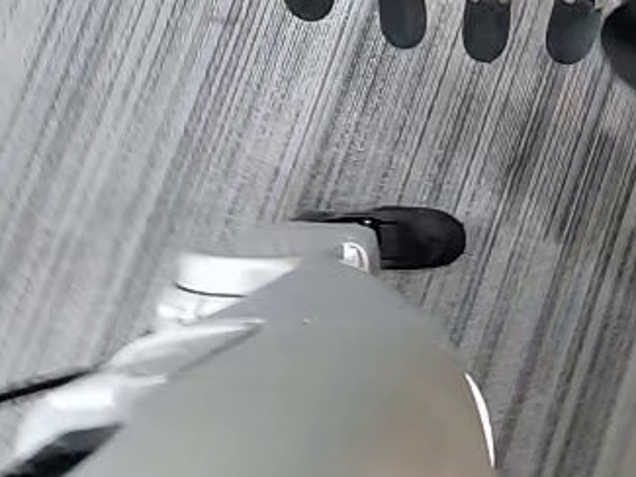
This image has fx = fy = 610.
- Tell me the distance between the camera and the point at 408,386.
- 17 centimeters
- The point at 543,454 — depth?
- 65 centimeters
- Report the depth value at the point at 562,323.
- 63 centimeters
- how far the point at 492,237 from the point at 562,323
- 12 centimeters
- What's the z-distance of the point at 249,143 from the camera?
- 63 centimeters
